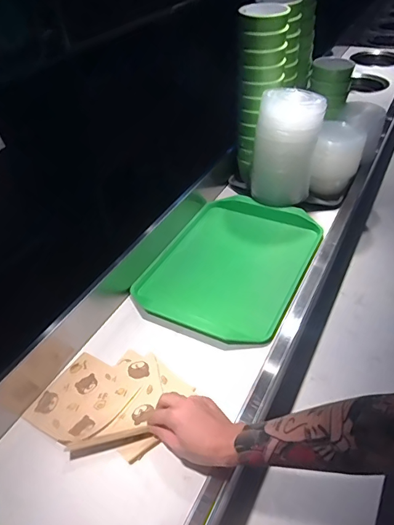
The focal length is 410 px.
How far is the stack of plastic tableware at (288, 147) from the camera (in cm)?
98.4
